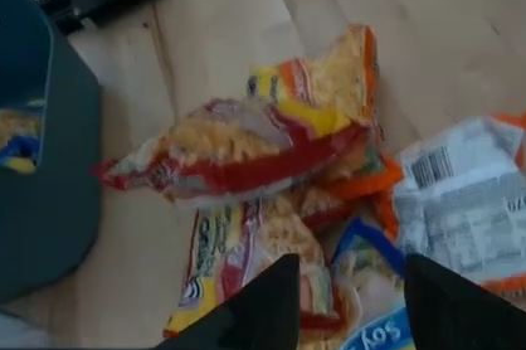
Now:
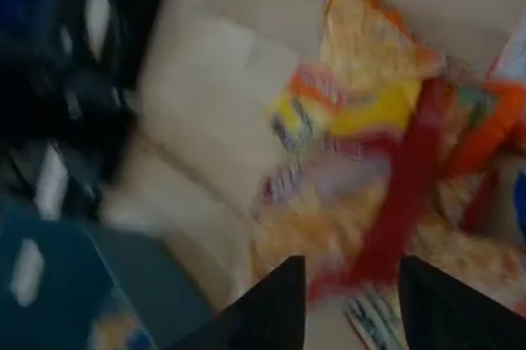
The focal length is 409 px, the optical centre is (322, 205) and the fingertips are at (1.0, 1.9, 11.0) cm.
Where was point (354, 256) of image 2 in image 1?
[229, 163]
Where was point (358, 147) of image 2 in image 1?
[283, 123]
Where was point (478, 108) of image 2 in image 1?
[370, 165]
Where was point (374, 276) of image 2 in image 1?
[232, 188]
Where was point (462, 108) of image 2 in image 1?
[362, 158]
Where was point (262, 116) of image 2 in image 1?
[246, 68]
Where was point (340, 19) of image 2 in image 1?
[342, 52]
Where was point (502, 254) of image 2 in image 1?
[311, 245]
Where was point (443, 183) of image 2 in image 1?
[315, 189]
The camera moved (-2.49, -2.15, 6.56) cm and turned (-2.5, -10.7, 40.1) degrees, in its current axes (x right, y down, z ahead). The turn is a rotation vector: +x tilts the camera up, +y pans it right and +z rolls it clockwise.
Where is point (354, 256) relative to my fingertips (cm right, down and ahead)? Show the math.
Match in image 1: (229, 163)
Lens distortion: small
Corrected for the turn = (229, 163) rotated by (2.5, 10.7, -40.1) degrees = (290, 191)
Disparity in y = 191 - 256 = -65 px
Pixels from centre = 191 - 205 = -14 px
Depth = (focal length * move down - pixels from centre * move ahead) / disparity = (409 * (-2.15) - (-14) * 6.56) / (-65) = (-879.35 - (-91.84)) / (-65) = -787.51 / (-65) = 12.1 cm
Right of the camera = (x - centre x) * depth / focal length = (354 - 322) * 12.1 / 409 = 0.9 cm
Down from the camera = (y - centre y) * depth / focal length = (256 - 205) * 12.1 / 409 = 1.5 cm
From the fingertips = (right, down, depth) - fingertips = (0.9, 1.5, 12.1) - (1.0, 1.9, 11.0) = (-0.1, -0.4, 1.1) cm
Would the fingertips close on that exact spot? maybe
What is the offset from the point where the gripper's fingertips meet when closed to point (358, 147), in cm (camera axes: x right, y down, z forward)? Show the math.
Match in image 1: (283, 123)
Lens distortion: small
Corrected for the turn = (283, 123) rotated by (2.5, 10.7, -40.1) degrees = (304, 126)
Disparity in x = 304 - 358 = -54 px
Pixels from centre = 304 - 322 = -18 px
Depth = (focal length * move right - pixels from centre * move ahead) / disparity = (409 * (-2.49) - (-18) * 6.56) / (-54) = (-1018.41 - (-118.08)) / (-54) = -900.33 / (-54) = 16.7 cm
Right of the camera = (x - centre x) * depth / focal length = (358 - 322) * 16.7 / 409 = 1.5 cm
Down from the camera = (y - centre y) * depth / focal length = (147 - 205) * 16.7 / 409 = -2.4 cm
From the fingertips = (right, down, depth) - fingertips = (1.5, -2.4, 16.7) - (1.0, 1.9, 11.0) = (0.5, -4.3, 5.7) cm
Would the fingertips close on that exact spot? no
